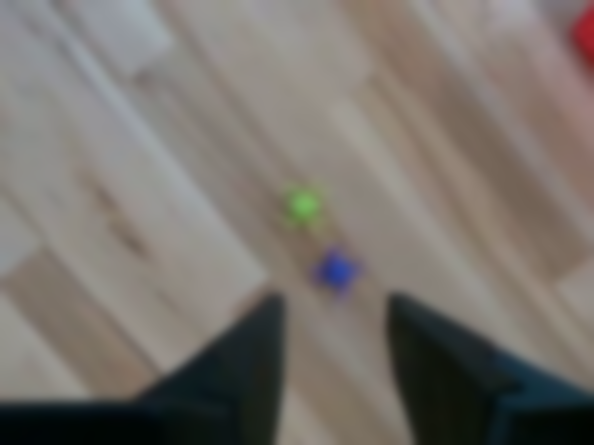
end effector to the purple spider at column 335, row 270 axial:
14.0 centimeters
